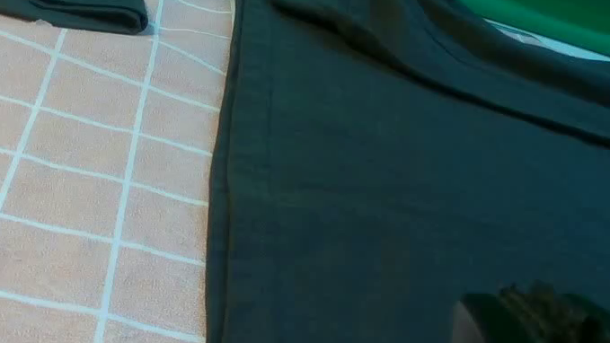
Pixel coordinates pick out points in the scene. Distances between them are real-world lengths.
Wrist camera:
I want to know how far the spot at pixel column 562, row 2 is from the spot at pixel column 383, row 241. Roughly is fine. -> Around 40 cm.
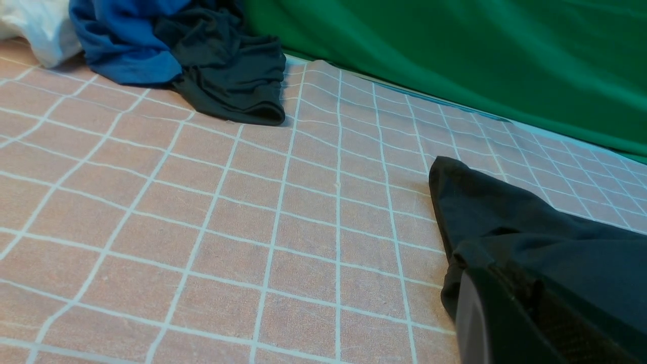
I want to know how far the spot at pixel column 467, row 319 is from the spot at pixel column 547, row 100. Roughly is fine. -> Around 64 cm.
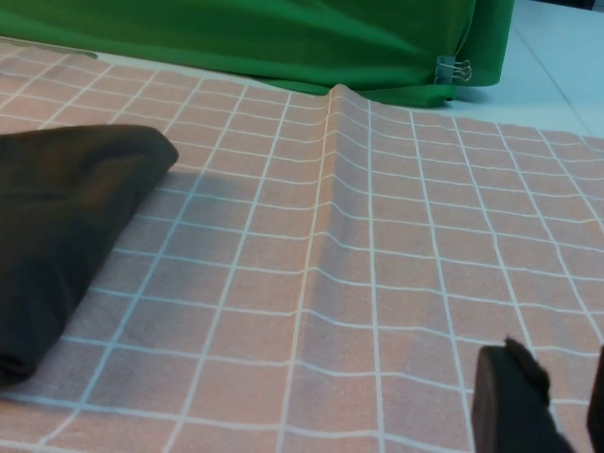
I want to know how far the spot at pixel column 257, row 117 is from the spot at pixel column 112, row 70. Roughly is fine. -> Around 17 cm.
